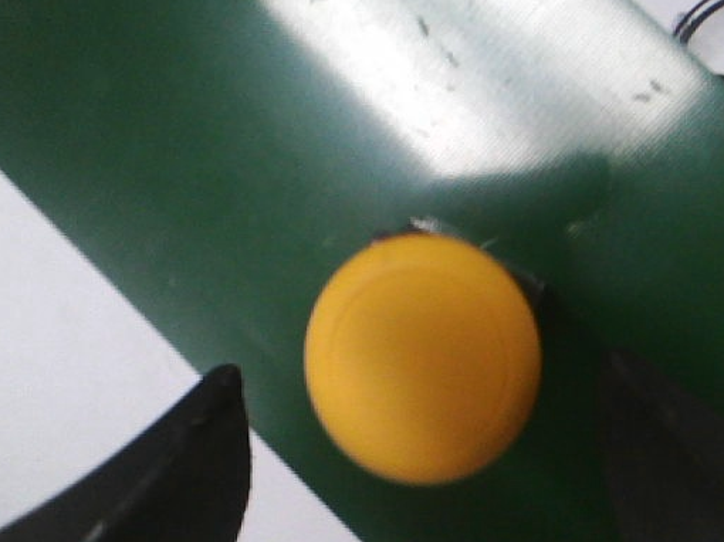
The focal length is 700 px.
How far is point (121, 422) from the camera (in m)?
0.274
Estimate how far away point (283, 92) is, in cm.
19.0
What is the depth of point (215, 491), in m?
0.098
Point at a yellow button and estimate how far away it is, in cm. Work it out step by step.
Position in the image: (423, 358)
Opposite edges: (423, 234), (423, 483)
Apparent span = 483 - 234 = 249 px
Real span ≈ 3.8 cm
Depth = focal length * real span / apparent span = 700 * 3.8 / 249 = 10.7 cm
